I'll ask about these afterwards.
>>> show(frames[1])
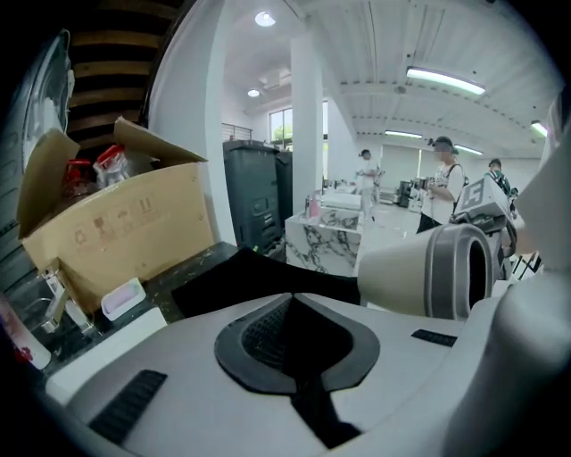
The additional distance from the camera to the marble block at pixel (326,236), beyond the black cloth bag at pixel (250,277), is 35.3 cm.
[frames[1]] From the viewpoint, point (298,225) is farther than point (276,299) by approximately 71.3 cm.
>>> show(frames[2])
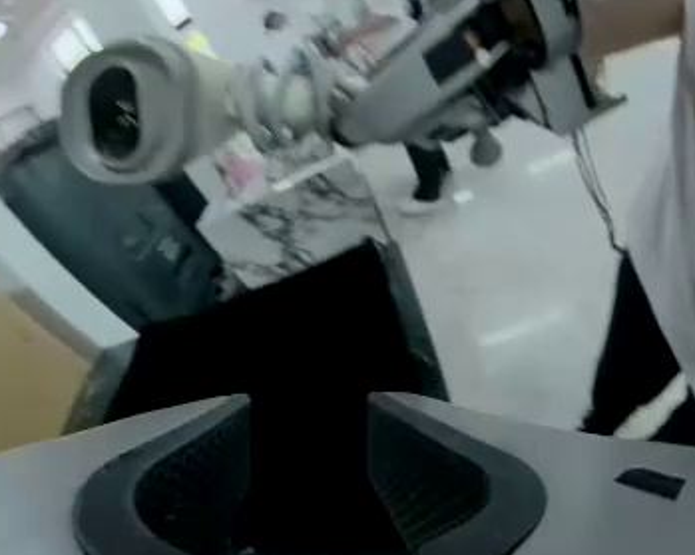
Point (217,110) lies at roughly 13.0 cm from the camera.
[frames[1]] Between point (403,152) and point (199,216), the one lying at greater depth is point (403,152).
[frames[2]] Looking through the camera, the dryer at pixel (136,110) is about 10.0 cm away.
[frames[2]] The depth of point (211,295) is 115.2 cm.
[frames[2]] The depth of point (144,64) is 8.5 cm.
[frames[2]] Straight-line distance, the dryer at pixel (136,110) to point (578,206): 170.3 cm.
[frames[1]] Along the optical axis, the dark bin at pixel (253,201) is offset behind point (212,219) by 32.0 cm.
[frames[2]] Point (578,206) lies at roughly 127.3 cm from the camera.
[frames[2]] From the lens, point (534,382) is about 90.9 cm away.
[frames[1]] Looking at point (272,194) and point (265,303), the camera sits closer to point (265,303).
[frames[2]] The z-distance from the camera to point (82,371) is 36.3 cm.
